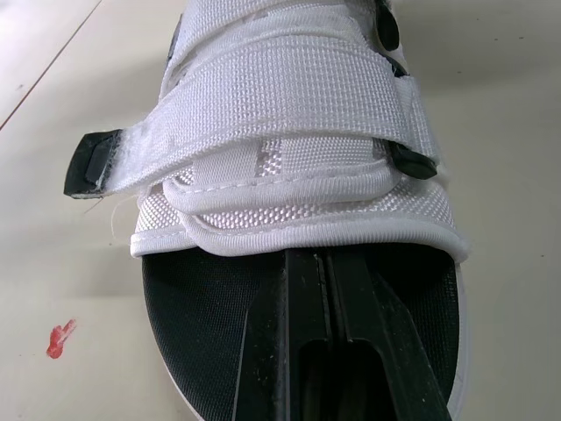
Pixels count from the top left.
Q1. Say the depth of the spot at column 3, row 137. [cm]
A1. The camera is separated from the spot at column 3, row 137 by 20.2 cm.

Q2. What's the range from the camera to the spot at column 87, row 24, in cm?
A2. The spot at column 87, row 24 lies at roughly 25.9 cm from the camera.

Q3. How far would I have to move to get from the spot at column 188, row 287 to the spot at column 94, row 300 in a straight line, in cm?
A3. In the real scene, the spot at column 188, row 287 and the spot at column 94, row 300 are separated by 5.7 cm, point to point.

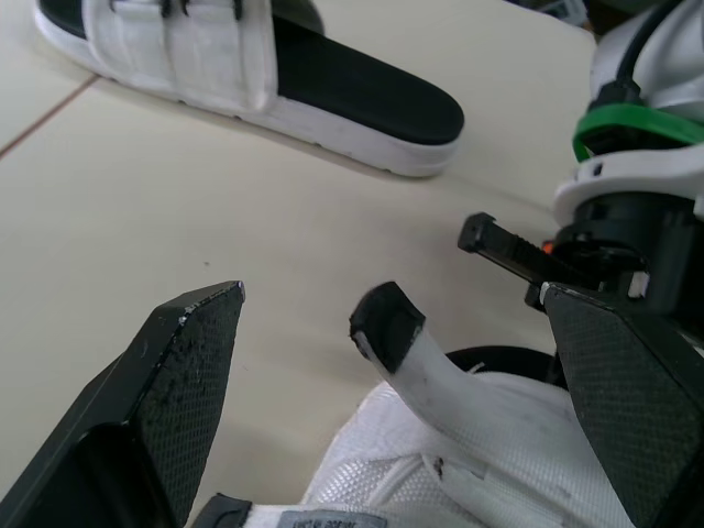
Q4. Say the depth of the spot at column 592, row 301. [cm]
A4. The camera is separated from the spot at column 592, row 301 by 8.3 cm.

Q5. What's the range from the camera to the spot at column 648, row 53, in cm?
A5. The spot at column 648, row 53 lies at roughly 14.3 cm from the camera.

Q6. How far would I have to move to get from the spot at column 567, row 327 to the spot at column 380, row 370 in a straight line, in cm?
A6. In the real scene, the spot at column 567, row 327 and the spot at column 380, row 370 are separated by 4.2 cm, point to point.

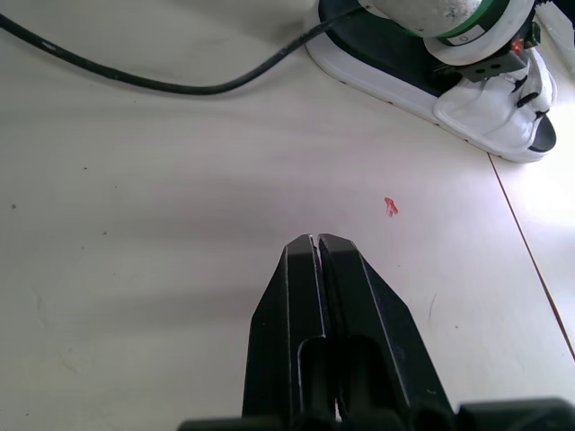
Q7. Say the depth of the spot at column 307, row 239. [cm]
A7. The camera is separated from the spot at column 307, row 239 by 8.7 cm.

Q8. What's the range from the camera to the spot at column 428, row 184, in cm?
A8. The spot at column 428, row 184 lies at roughly 27.1 cm from the camera.

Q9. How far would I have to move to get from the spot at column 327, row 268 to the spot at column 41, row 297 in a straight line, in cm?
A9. In the real scene, the spot at column 327, row 268 and the spot at column 41, row 297 are separated by 13.1 cm, point to point.

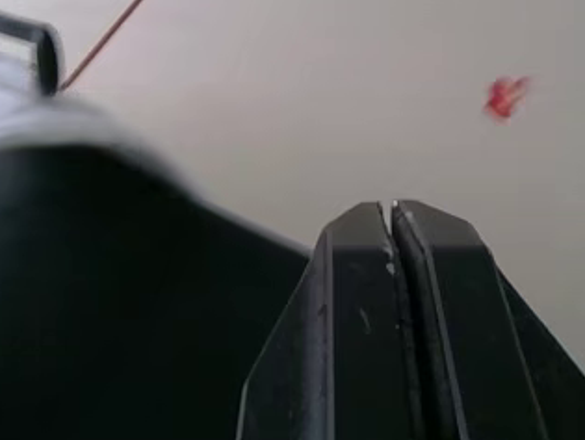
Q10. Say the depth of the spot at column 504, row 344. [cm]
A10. The camera is separated from the spot at column 504, row 344 by 6.5 cm.

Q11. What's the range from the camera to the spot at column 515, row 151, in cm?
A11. The spot at column 515, row 151 lies at roughly 17.3 cm from the camera.

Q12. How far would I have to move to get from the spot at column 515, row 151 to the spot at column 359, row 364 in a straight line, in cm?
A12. In the real scene, the spot at column 515, row 151 and the spot at column 359, row 364 are separated by 12.3 cm, point to point.

